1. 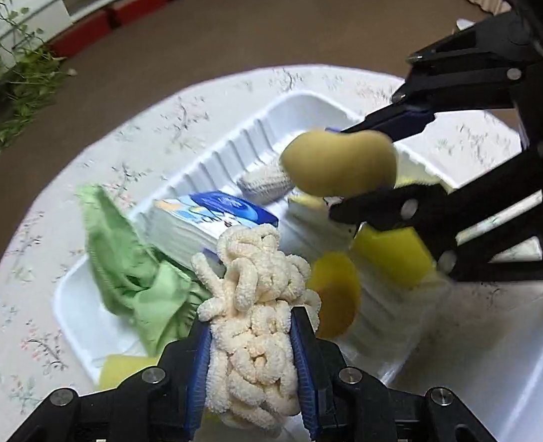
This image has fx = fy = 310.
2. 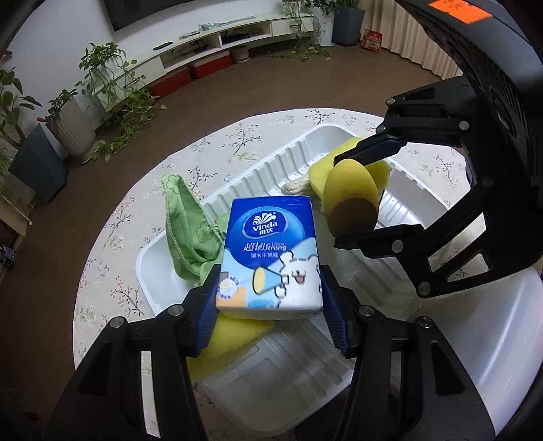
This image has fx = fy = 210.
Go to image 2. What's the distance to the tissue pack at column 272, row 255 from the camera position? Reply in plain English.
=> Depth: 10.3 centimetres.
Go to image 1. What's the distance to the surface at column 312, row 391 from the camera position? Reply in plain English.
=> The camera is 7.0 centimetres from the surface at column 312, row 391.
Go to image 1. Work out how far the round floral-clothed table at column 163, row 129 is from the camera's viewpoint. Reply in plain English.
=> 28.0 centimetres, roughly.
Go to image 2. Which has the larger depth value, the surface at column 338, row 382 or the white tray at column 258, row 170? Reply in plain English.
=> The more distant is the white tray at column 258, row 170.
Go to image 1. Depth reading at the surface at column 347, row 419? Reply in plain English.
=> Depth: 6.3 centimetres.
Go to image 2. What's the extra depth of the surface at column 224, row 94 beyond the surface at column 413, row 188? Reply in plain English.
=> 100.0 centimetres farther.
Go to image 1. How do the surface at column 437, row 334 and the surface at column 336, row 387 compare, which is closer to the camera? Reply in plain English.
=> The surface at column 336, row 387 is closest.
